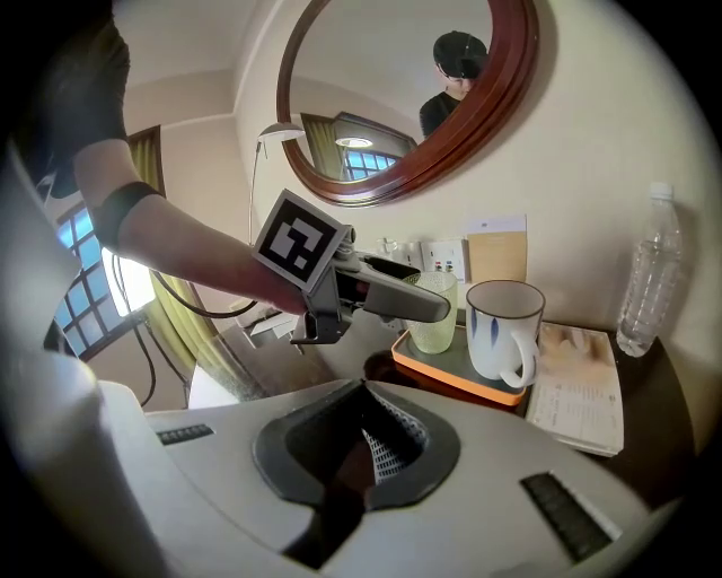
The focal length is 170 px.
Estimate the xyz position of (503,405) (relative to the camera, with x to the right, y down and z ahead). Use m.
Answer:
(0.152, 0.124, 0.135)

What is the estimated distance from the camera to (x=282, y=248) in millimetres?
129

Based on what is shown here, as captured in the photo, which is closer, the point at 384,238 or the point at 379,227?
the point at 384,238

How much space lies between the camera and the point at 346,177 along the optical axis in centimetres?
38.7

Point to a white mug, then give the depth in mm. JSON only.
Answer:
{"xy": [504, 329], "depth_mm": 117}

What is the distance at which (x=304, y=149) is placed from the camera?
45.4cm

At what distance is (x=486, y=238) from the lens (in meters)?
0.248

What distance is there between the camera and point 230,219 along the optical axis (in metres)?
0.947

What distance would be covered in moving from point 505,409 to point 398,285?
18.2 cm

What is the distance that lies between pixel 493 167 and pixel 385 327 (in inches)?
13.57

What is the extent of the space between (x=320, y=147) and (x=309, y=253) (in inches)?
19.53

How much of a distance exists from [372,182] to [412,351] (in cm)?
34.5

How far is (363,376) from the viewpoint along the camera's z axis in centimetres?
24.3

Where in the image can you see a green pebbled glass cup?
(436,336)

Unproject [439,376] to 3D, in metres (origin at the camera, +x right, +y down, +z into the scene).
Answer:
(0.095, 0.107, 0.195)

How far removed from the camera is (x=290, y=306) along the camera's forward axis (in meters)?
0.182

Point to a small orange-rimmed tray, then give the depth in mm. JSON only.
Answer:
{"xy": [454, 369], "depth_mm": 187}

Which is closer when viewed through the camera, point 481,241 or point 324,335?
point 324,335

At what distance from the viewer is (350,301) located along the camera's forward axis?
16.4 centimetres

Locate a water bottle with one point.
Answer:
[643, 288]

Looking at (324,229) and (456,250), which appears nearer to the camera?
(324,229)

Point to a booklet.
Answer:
(575, 390)
